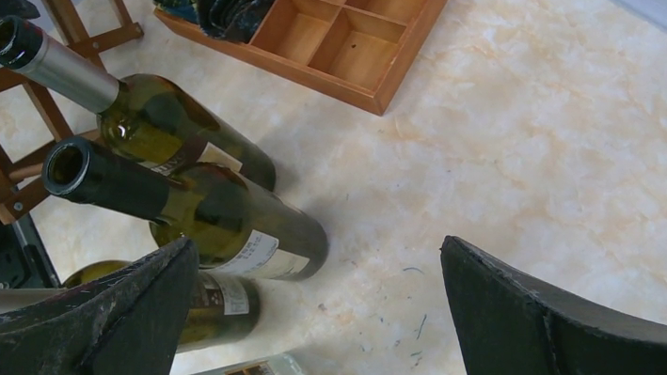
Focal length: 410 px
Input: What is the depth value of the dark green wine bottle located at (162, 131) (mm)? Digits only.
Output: 310
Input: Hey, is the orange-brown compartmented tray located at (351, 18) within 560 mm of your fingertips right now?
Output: Yes.
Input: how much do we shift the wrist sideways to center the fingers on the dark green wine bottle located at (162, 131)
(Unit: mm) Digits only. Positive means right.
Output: -124
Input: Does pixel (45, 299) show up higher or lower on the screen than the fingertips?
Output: Lower.
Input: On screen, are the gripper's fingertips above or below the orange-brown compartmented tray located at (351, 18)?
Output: Below.
